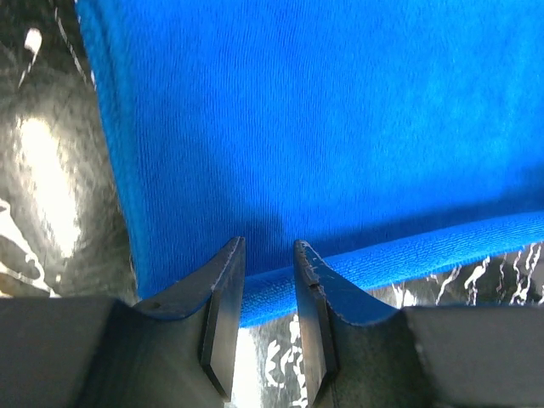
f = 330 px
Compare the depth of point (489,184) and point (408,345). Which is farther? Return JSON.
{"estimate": "point (489,184)"}
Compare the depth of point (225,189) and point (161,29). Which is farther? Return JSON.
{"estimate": "point (225,189)"}
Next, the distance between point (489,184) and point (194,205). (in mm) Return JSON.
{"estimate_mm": 187}
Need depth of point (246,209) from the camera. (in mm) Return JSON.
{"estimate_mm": 154}
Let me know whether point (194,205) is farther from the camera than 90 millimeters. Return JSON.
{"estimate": true}
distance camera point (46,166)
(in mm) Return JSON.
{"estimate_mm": 131}
